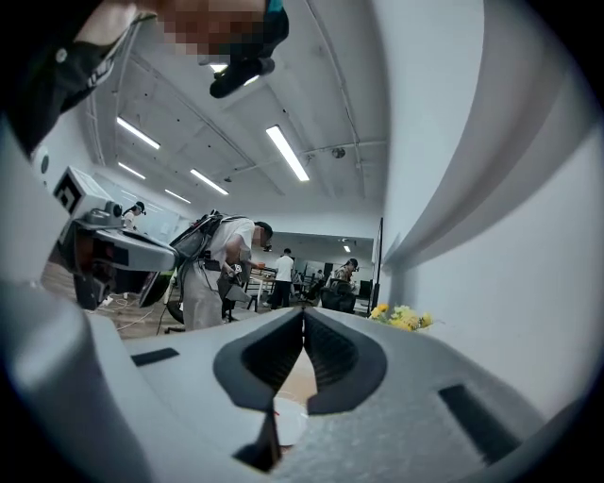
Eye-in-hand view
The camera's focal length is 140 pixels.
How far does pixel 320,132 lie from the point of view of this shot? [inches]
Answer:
75.6 inches
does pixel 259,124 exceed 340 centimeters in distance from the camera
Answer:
No
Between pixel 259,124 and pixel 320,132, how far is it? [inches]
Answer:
44.3 inches
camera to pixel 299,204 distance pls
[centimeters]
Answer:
395.3 centimeters
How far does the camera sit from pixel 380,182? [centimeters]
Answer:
245.1 centimeters
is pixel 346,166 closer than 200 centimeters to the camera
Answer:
No
